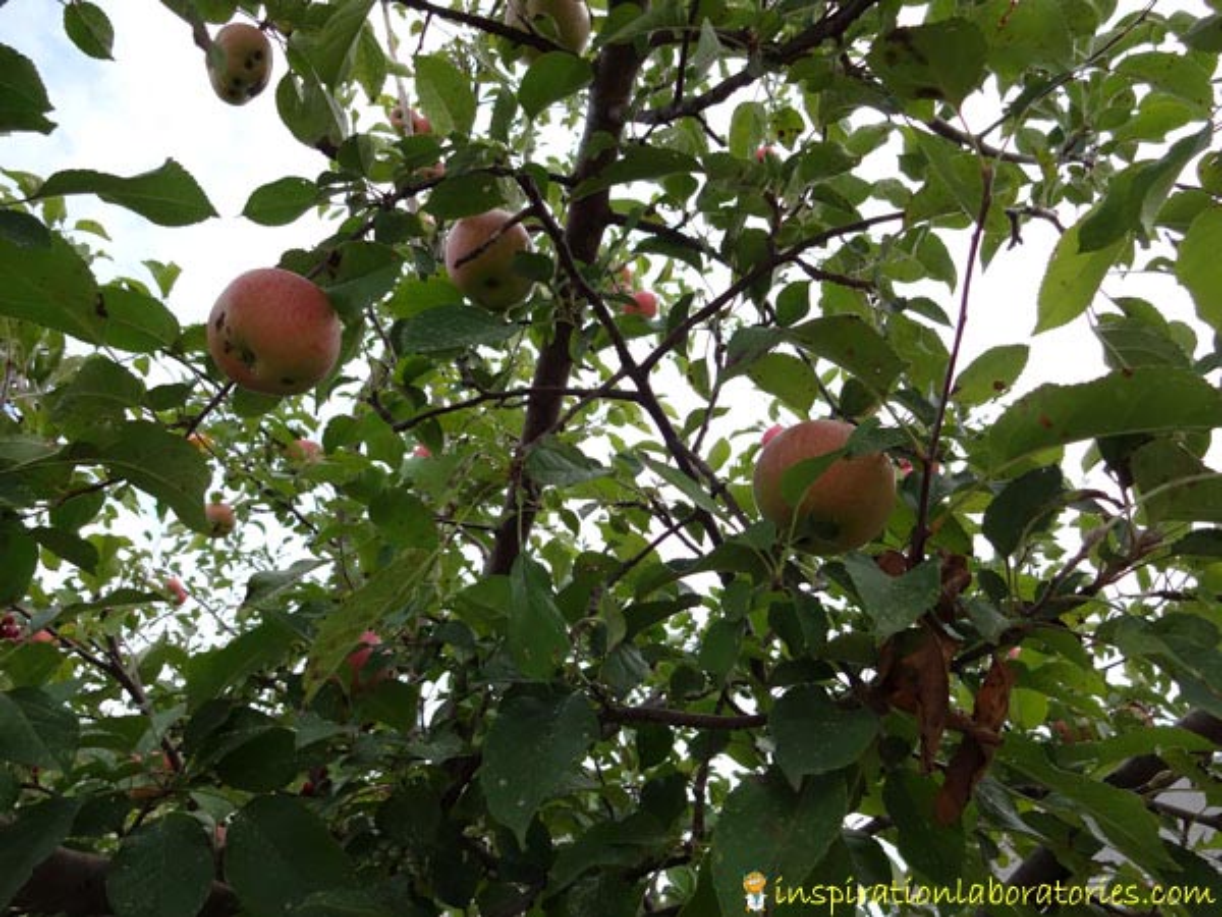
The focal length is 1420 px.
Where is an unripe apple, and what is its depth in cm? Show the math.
Location: (829, 494)
Endpoints: (762, 449), (882, 526)
Apparent size = √((882 − 762)² + (526 − 449)²) = 143 px
Physical size ≈ 7.1 cm
Distance = focal length × physical size / apparent size = 1420 × 7.1 / 143 = 70.5 cm
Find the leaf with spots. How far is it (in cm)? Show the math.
Location: (534, 754)
Endpoints: (495, 818), (569, 695)
Apparent size = √((569 − 495)² + (818 − 695)²) = 144 px
Physical size ≈ 6.3 cm
Distance = focal length × physical size / apparent size = 1420 × 6.3 / 144 = 62.1 cm
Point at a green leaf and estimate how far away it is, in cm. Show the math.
Location: (139, 192)
Endpoints: (47, 180), (210, 202)
Apparent size = √((210 − 47)² + (202 − 180)²) = 164 px
Physical size ≈ 7.6 cm
Distance = focal length × physical size / apparent size = 1420 × 7.6 / 164 = 65.8 cm
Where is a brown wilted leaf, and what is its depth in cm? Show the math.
Location: (976, 742)
Endpoints: (943, 824), (1007, 665)
Apparent size = √((1007 − 943)² + (824 − 665)²) = 171 px
Physical size ≈ 7.2 cm
Distance = focal length × physical size / apparent size = 1420 × 7.2 / 171 = 59.8 cm
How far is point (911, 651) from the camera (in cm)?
59.2
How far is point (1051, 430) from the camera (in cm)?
58.2
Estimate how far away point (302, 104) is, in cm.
82.4
